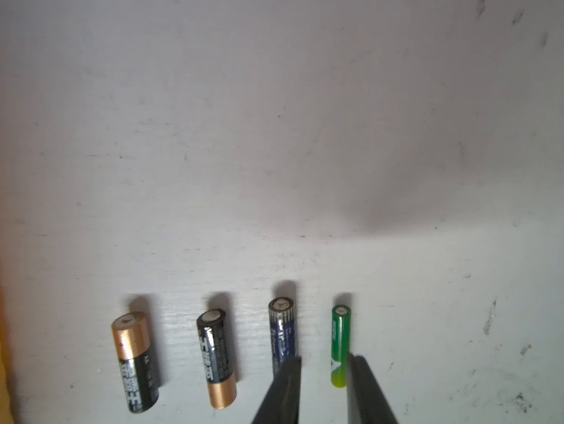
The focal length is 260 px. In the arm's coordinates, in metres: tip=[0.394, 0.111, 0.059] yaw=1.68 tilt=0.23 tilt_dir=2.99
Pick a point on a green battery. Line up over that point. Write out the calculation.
Green battery: at (339, 345)
Where the gripper would land: (315, 299)
Error right in the picture ≈ 0.012 m
Error up in the picture ≈ -0.021 m
Picture right, in the arm's axes = (cos(yaw), sin(yaw)) = (cos(1.68), sin(1.68)) = (-0.109, 0.994)
Picture up, in the arm's axes = (-sin(yaw), cos(yaw)) = (-0.994, -0.109)
Move = error right * picture right + error up * picture up = 0.012 * (-0.109, 0.994) + (-0.021) * (-0.994, -0.109) = (0.020, 0.014) m
Goal = tip + move = (0.394, 0.111) + (0.020, 0.014) = (0.414, 0.125) m
Length of the move = sqrt(0.020^2 + 0.014^2) = 0.024 m
Already lined up (within 0.02 m)? 0.024 >= 0.02, so no
